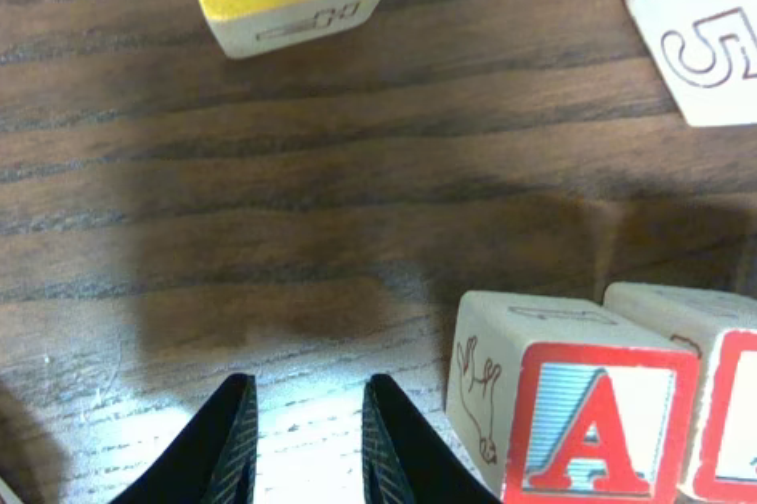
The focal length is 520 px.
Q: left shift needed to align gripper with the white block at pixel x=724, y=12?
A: no
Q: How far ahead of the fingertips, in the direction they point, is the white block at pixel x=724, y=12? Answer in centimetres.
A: ~2 cm
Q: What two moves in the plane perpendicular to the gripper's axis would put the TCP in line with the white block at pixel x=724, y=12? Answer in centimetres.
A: right by 7 cm, up by 6 cm
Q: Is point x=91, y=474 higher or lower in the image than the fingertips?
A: lower
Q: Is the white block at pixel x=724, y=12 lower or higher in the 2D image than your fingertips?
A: higher
